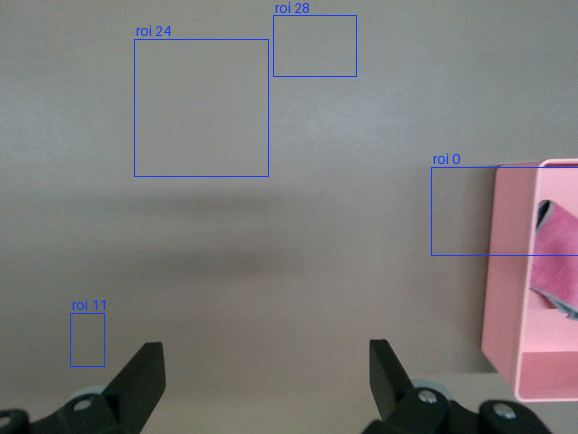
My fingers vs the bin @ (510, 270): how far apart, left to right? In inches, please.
Best guess: 12.3 inches to the right.
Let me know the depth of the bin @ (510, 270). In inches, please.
Maybe 18.6 inches.
